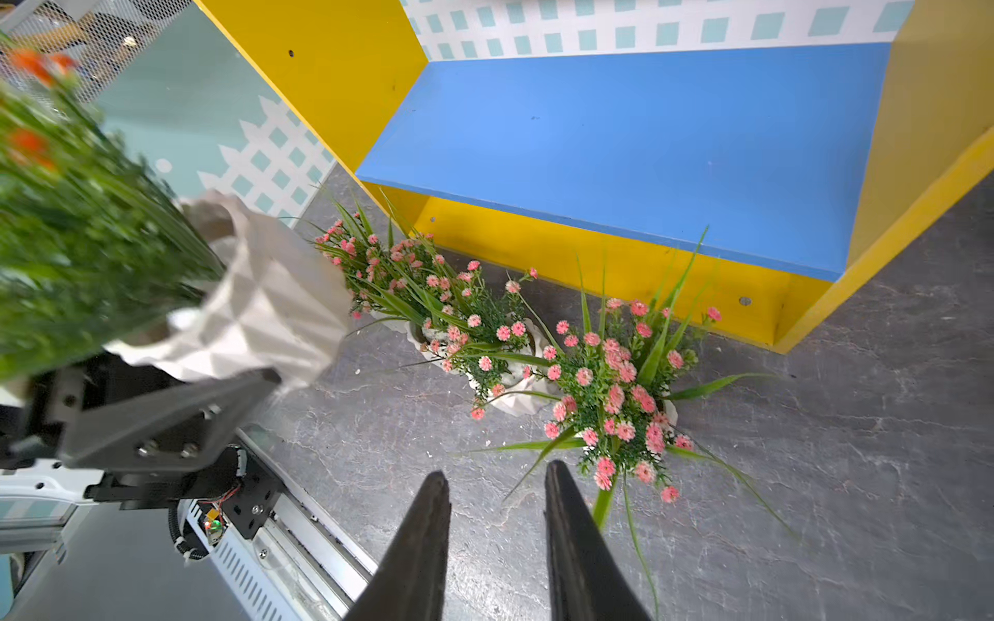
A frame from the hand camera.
[request] what sideways move puts the gripper in line with the white pot near (271, 318)?
1: 10.7 centimetres right
2: 10.7 centimetres left
[reply] 2
[request] Robot self-check: advance 4 centimetres in gripper direction; still short of the white pot near (271, 318)?
1: Yes
2: No
[reply] 1
[request] In the wrist camera, up or down from the end effector centerline, how far is the white pot near (271, 318)?
[reply] 0.5 centimetres up
